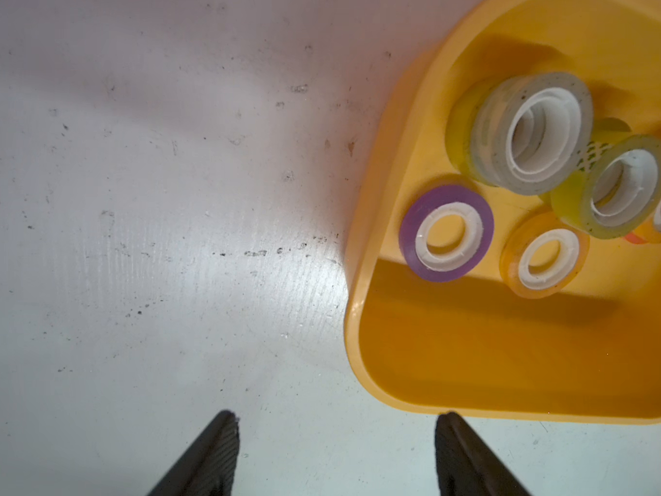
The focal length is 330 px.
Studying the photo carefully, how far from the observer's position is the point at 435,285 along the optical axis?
0.203 metres

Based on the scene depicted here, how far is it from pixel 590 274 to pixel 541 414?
0.351 feet

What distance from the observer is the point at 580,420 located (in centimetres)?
17.6

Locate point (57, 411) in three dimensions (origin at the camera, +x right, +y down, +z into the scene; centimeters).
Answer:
(-16.8, 9.4, 20.1)

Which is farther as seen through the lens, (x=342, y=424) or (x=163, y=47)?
(x=342, y=424)

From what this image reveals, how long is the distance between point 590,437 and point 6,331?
18.11 inches

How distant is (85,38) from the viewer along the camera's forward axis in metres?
0.131

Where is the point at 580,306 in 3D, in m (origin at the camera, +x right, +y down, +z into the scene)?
(0.180, 0.040, 0.232)

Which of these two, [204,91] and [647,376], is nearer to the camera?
[204,91]

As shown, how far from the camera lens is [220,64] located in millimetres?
142

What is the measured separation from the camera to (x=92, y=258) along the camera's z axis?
167 millimetres

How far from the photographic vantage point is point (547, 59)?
146mm

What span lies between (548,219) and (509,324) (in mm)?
73

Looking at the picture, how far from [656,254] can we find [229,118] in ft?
0.940

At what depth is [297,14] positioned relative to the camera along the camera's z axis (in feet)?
0.456

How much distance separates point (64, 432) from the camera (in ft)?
0.682

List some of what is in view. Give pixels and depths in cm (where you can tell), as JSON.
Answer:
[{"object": "storage box", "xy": [472, 364], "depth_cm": 18.6}, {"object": "orange roll", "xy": [511, 258], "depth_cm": 19.7}, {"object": "purple roll", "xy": [415, 223], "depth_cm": 17.7}, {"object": "transparent tape", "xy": [492, 137]}]

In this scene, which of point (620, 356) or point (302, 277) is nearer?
point (302, 277)
